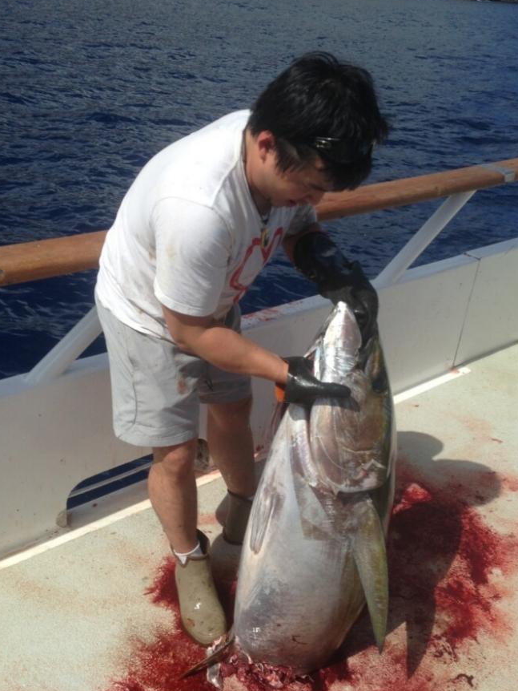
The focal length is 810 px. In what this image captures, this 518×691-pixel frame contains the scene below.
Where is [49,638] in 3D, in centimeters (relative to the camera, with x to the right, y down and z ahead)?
(-65, 91, 248)

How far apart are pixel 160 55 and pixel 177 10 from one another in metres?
15.0

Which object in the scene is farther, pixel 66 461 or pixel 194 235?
pixel 66 461

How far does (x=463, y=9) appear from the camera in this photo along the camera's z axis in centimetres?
6881

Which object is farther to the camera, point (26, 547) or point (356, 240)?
point (356, 240)

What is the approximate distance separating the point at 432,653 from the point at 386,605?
0.45 meters

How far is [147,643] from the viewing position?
8.22 ft

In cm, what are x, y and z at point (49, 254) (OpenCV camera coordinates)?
(-61, -26, 235)

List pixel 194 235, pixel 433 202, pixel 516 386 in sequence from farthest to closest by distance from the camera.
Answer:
pixel 433 202 > pixel 516 386 > pixel 194 235

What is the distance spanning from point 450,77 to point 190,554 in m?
30.6

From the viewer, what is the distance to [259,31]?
37.3m

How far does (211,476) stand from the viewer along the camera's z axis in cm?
332

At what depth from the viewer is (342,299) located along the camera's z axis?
7.83 feet

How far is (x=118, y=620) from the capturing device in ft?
8.44

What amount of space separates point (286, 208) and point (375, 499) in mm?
868

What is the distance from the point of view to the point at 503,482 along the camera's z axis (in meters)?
3.43

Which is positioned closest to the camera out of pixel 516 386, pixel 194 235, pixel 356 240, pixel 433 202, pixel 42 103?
pixel 194 235

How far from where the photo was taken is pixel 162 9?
41.5 metres

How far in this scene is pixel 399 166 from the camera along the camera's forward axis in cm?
1791

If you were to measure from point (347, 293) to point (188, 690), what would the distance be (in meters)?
1.26

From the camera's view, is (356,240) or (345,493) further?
(356,240)

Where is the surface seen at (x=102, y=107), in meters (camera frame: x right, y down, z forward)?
(-3.94, -5.99, 20.49)

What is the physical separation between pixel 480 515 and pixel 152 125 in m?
17.7
